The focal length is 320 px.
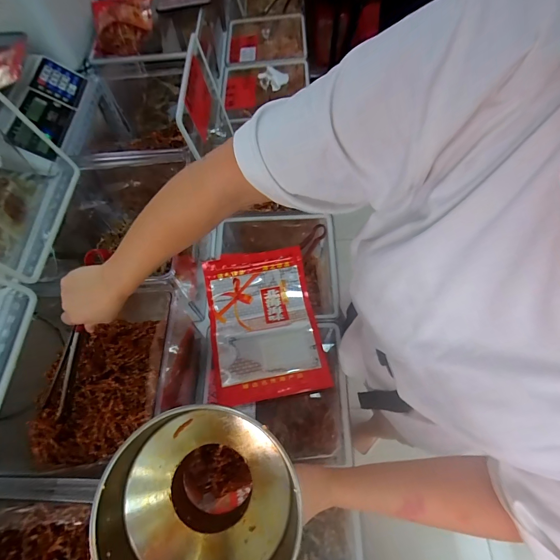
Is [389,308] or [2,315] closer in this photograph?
[389,308]

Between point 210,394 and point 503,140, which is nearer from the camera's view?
point 503,140

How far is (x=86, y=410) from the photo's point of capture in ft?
1.71

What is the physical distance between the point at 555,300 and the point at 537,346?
0.112 ft

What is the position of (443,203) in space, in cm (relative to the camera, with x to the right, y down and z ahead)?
(11.5, -5.2, 23.2)

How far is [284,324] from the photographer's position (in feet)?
2.38

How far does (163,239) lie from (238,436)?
229mm

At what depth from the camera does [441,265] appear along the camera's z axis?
241 mm

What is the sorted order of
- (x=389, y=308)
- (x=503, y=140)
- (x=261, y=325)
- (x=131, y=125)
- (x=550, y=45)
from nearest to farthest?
(x=550, y=45) < (x=503, y=140) < (x=389, y=308) < (x=261, y=325) < (x=131, y=125)

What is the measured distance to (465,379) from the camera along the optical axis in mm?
253

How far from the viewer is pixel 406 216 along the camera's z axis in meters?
0.30

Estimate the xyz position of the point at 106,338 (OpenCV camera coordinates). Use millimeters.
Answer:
(-324, 112, 582)

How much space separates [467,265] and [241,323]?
518 mm

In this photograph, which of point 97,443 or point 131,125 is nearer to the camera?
point 97,443

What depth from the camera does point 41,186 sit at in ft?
2.25

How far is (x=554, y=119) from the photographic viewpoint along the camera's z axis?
0.17 m

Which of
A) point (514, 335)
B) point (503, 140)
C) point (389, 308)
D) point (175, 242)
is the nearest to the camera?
point (503, 140)

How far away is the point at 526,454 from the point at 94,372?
0.60 m

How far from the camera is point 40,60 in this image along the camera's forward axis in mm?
751

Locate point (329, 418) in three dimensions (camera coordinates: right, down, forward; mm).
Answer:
(110, 313, 694)

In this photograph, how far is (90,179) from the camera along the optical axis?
0.69 meters

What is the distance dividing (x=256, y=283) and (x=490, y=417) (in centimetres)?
55.1

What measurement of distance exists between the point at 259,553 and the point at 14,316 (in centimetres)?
54.8
